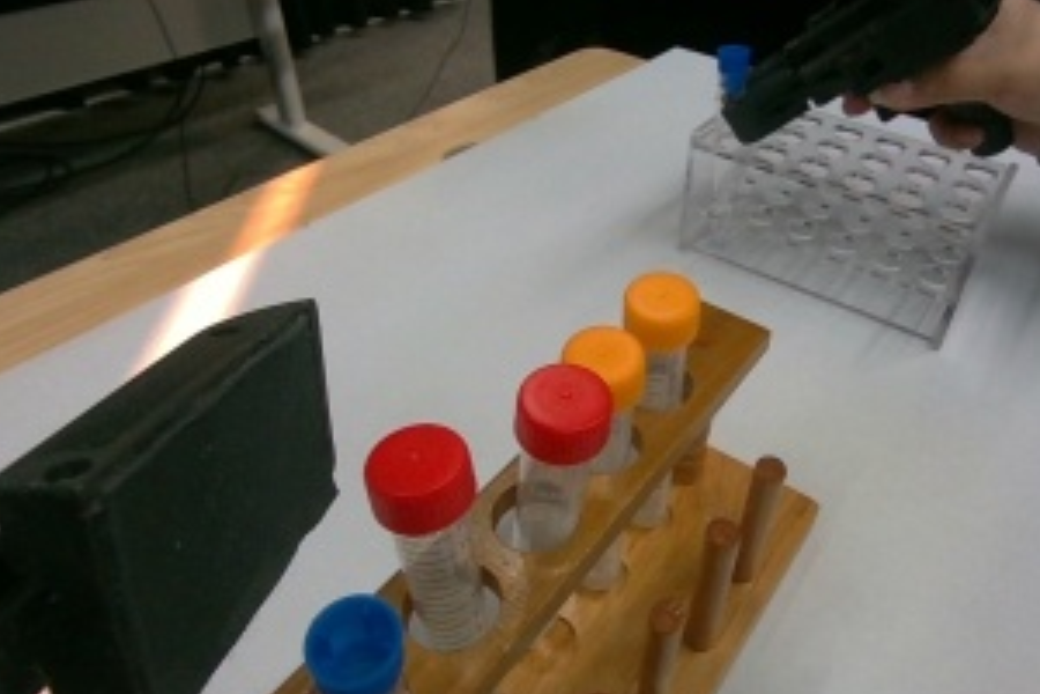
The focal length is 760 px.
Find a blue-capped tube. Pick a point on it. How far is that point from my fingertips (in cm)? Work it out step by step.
Where the fingertips would meet: pixel (688, 353), depth ≈ 11.4 cm
Blue-capped tube: pixel (355, 650), depth ≈ 14.4 cm
Forward = object depth - fingertip depth = 14.4 - 11.4 = 3.0 cm
Right of the fingertips ≈ -6.1 cm
Down from the fingertips ≈ 6.0 cm
Distance = √(forward² + right² + down²) = √(3.0² + (-6.1)² + 6.0²) = 9.1 cm
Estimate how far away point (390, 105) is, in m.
2.007
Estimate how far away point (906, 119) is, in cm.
59.8
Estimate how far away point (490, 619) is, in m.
0.172
